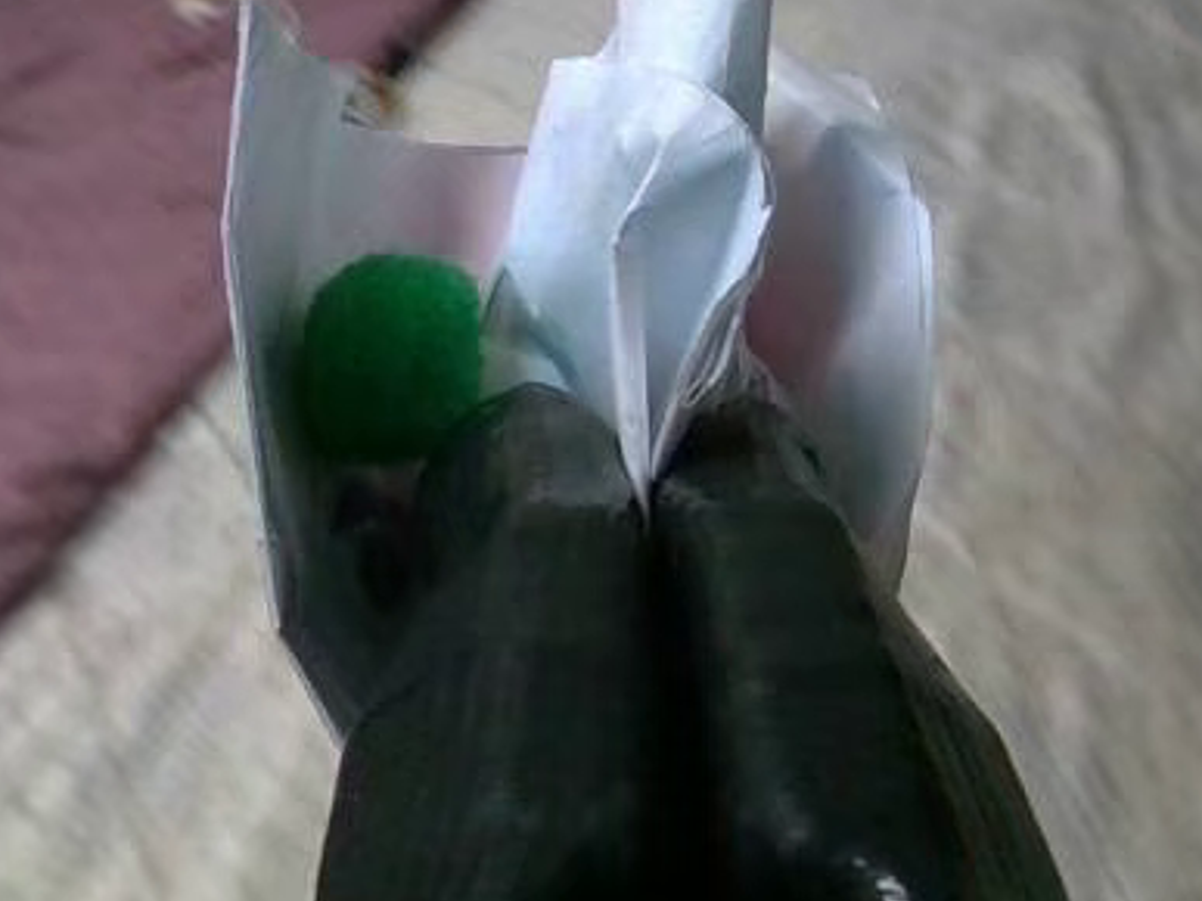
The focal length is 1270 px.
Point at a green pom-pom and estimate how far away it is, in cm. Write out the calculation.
Location: (392, 327)
Edge pixels: (389, 256), (389, 461)
Apparent size = 461 − 256 = 205 px
Actual size ≈ 1.6 cm
Depth = focal length × actual size ÷ apparent size = 1270 × 1.6 ÷ 205 = 9.9 cm
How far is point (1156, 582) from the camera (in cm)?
43.6
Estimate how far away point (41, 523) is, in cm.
59.3
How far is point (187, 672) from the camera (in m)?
0.515
